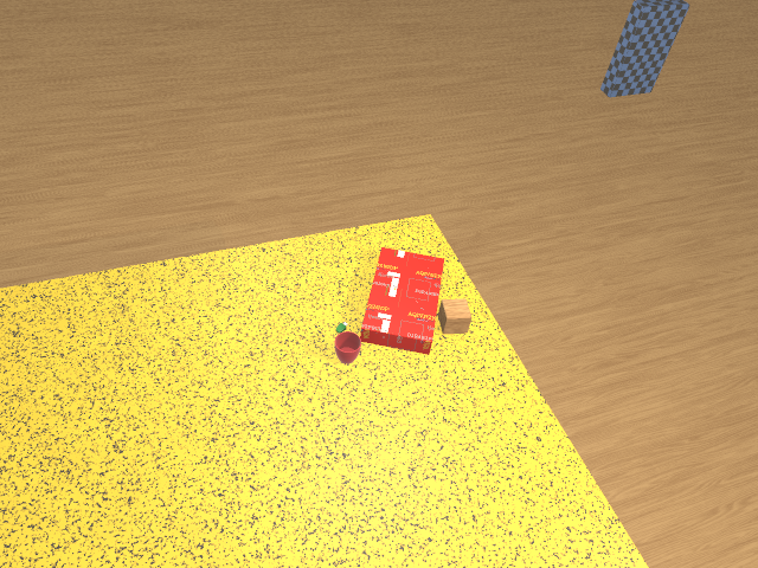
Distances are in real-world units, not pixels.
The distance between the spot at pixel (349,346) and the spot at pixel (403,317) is 110 mm.
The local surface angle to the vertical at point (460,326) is 0°.
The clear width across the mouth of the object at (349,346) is 43 mm.
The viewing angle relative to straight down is 44°.
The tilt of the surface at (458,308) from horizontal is 0°.
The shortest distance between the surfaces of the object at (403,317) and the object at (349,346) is 21 mm.
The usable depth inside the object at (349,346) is 36 mm.
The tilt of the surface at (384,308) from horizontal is 0°.
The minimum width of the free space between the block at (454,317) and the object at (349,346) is 165 mm.
